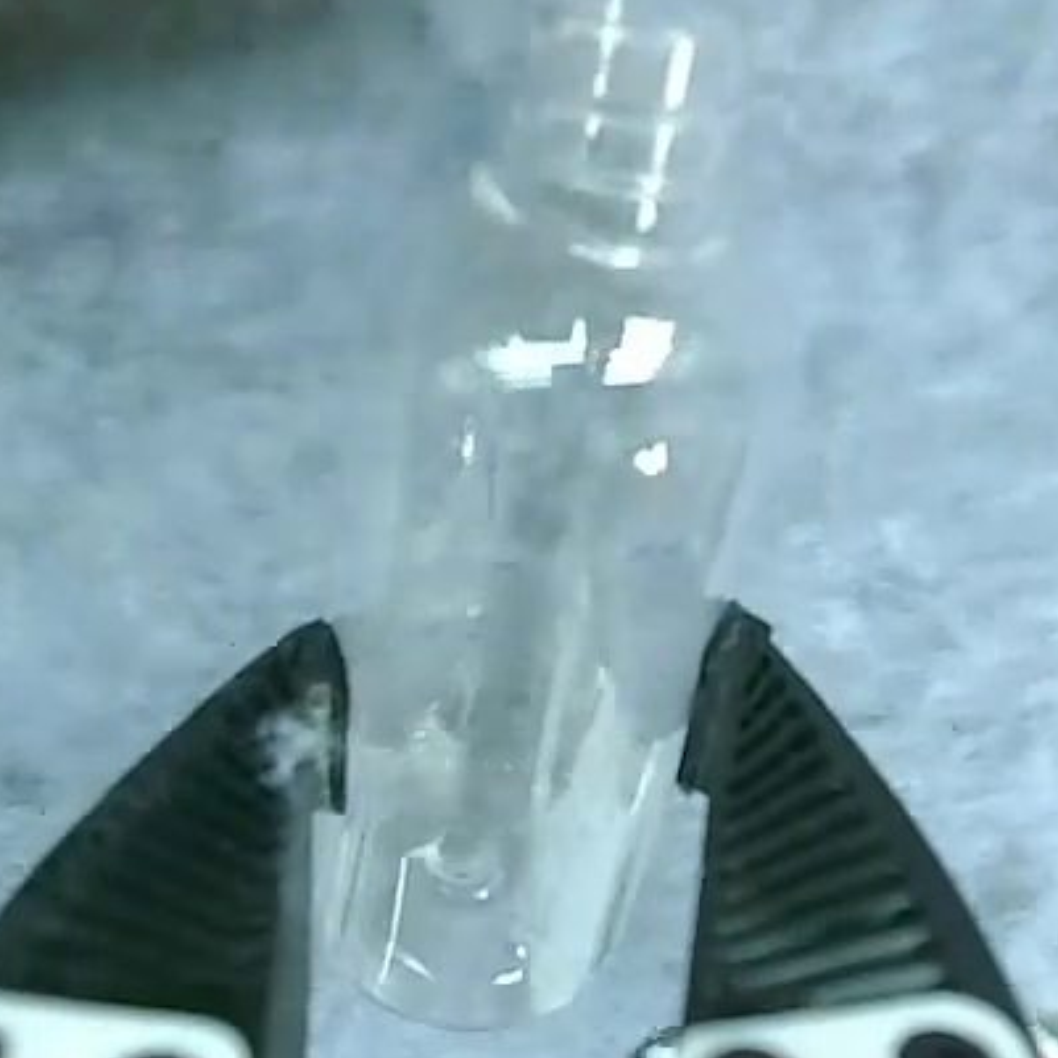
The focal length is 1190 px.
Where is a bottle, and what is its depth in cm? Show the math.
Location: (579, 397)
Endpoints: (403, 469), (716, 545)
Size in the image = sqrt((716 - 403)^2 + (545 - 469)^2) = 322 px
Physical size ≈ 3.5 cm
Depth = focal length * physical size / size in the image = 1190 * 3.5 / 322 = 12.9 cm
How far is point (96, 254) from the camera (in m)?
0.12
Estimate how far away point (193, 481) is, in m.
0.13
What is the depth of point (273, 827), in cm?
9.5
